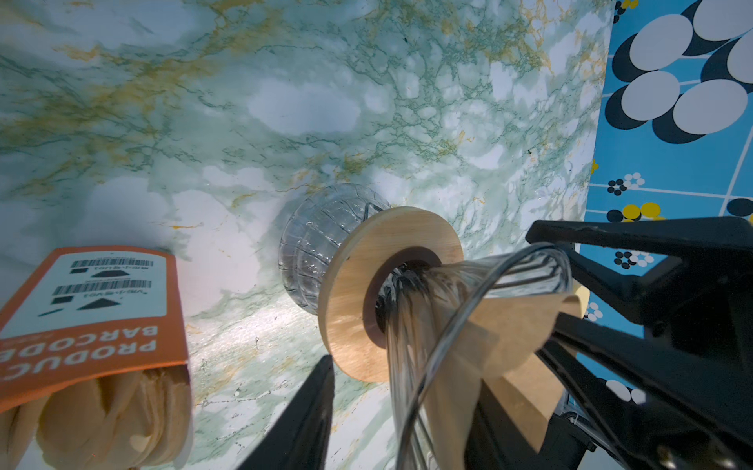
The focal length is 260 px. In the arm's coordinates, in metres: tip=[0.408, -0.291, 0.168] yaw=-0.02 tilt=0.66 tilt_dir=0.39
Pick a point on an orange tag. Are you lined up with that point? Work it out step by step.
Orange tag: at (92, 317)
Going straight down, the gripper lands at: (336, 309)
Gap right in the image ≈ -0.086 m
Gap up in the image ≈ 0.013 m (as if seen from straight overhead; perspective puts the point's pixel below the landing spot)
Image right, in the arm's axes = (cos(yaw), sin(yaw)) = (cos(-0.02), sin(-0.02)) = (1.000, -0.020)
Image up, in the arm's axes = (-sin(yaw), cos(yaw)) = (0.020, 1.000)
Move = gap right · image right + gap up · image up = -0.086 · (1.000, -0.020) + 0.013 · (0.020, 1.000) = (-0.086, 0.015) m
Goal = tip + move = (0.408, -0.291) + (-0.086, 0.015) = (0.322, -0.276) m
Distance to move = √((-0.086)² + 0.015²) = 0.087 m
Lined up (within 0.02 m)? 0.087 ≥ 0.02, so no
